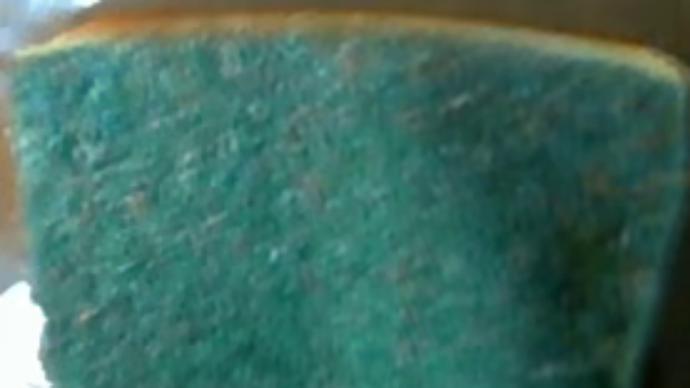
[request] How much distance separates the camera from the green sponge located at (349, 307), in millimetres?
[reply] 72 mm
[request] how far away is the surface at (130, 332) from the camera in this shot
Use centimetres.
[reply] 7.5 cm
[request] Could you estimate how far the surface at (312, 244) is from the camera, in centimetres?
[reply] 7.1 cm
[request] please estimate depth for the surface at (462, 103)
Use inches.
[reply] 2.7 in
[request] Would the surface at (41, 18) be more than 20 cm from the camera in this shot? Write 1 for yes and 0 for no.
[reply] 0
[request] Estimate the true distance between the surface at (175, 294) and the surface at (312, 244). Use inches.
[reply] 0.5 in
